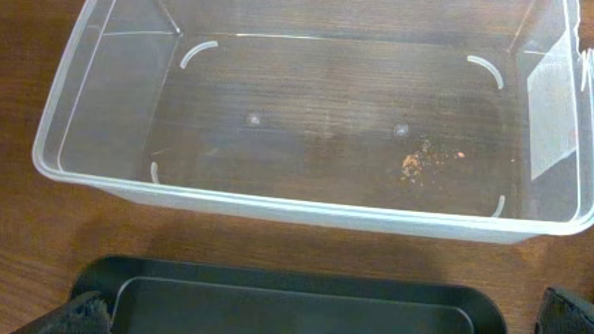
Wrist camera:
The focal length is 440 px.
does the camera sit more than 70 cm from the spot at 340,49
No
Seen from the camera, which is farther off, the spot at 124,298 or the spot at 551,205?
The spot at 124,298
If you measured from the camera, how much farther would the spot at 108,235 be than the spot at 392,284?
5.8 cm
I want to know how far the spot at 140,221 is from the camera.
34.7 cm
